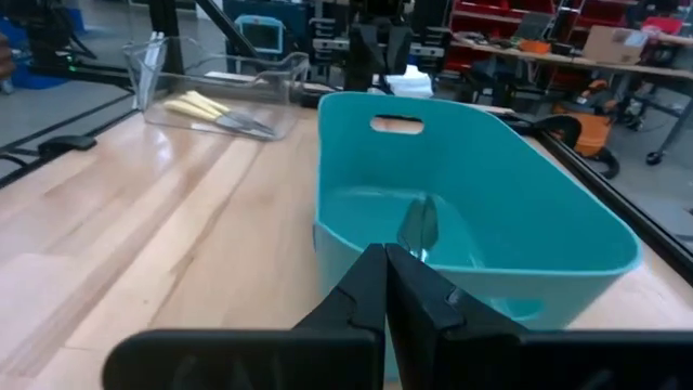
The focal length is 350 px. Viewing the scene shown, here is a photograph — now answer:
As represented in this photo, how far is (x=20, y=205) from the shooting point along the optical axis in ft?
1.095

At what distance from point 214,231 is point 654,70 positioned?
3166 mm

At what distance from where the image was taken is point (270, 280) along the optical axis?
0.286m

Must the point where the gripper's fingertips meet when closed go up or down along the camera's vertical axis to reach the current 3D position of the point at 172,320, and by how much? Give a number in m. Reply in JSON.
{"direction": "down", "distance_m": 0.068}

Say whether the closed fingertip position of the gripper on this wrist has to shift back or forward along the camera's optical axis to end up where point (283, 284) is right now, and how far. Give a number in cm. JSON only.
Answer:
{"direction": "forward", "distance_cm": 17.4}

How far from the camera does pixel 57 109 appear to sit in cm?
257.8

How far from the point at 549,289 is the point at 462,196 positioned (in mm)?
234

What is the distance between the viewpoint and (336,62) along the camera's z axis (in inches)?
18.55

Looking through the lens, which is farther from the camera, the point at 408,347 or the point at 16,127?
the point at 16,127

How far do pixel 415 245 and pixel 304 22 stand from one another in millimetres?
2228

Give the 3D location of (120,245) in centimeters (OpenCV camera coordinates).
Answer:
(-20.0, 4.3, 30.2)

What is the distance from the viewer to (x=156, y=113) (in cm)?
53.3

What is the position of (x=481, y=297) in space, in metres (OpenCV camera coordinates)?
(0.063, 0.048, 0.166)

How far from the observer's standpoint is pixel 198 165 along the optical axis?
1.432 ft

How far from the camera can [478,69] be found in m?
2.823

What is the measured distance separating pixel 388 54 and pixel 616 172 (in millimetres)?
2828

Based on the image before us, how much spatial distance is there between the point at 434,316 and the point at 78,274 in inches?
12.17

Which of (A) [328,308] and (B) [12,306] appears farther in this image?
(B) [12,306]

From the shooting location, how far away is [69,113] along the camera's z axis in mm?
2541

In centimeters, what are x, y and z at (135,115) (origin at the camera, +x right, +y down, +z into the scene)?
(-34.0, -12.8, 55.1)

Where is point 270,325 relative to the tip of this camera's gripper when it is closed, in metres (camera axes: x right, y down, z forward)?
(-0.067, 0.074, 0.139)

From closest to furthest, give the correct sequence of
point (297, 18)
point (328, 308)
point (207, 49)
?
point (328, 308) < point (207, 49) < point (297, 18)

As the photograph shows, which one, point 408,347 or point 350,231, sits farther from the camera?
point 350,231

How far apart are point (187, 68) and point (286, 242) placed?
0.473 meters

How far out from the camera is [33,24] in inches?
24.78

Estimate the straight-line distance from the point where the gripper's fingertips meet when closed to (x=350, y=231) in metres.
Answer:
0.246

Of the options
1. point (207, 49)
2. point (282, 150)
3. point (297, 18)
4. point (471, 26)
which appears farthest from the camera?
point (471, 26)
